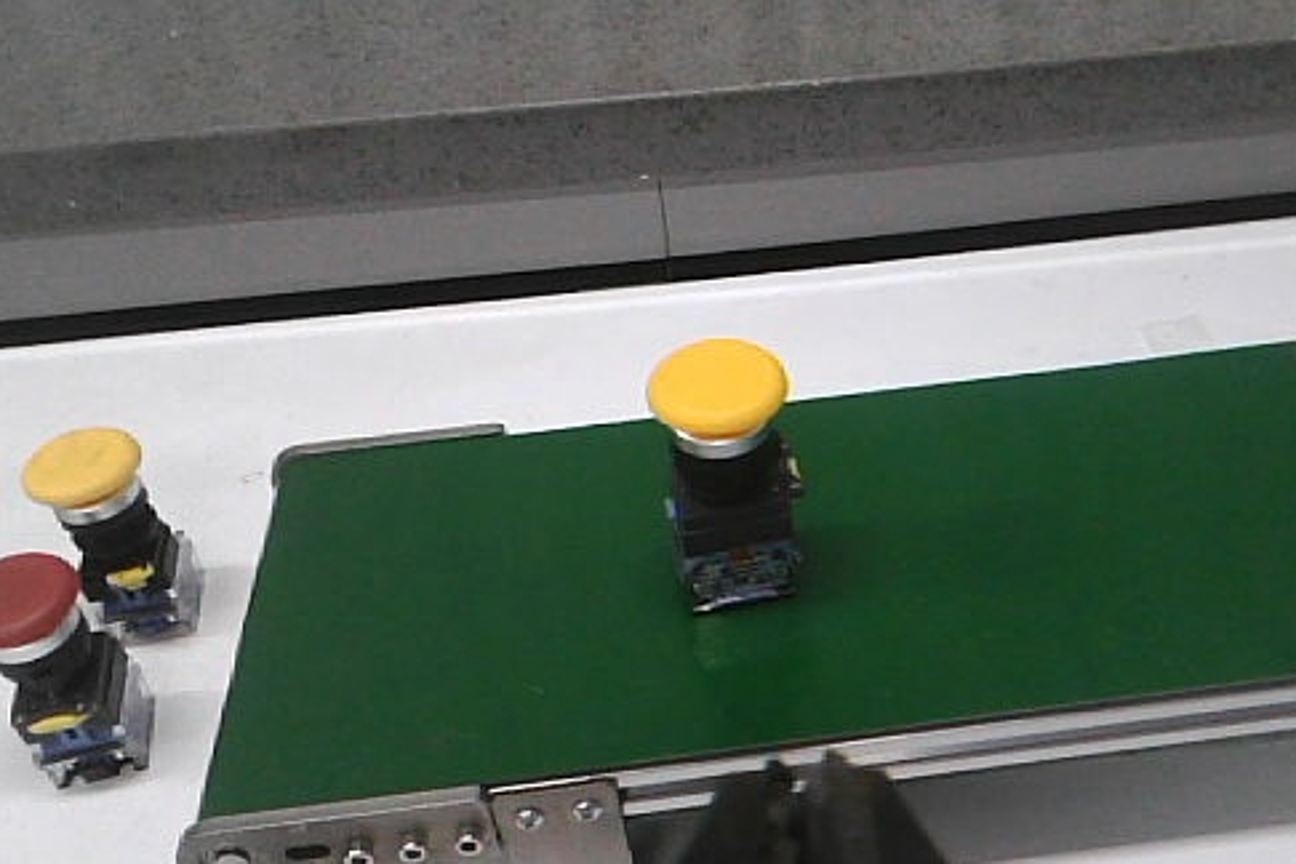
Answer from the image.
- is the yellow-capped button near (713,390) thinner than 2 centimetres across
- No
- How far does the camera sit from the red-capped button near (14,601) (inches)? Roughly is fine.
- 16 inches
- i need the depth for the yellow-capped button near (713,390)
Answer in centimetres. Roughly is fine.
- 35 centimetres
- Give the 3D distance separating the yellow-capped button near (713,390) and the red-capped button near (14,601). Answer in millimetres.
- 224 millimetres
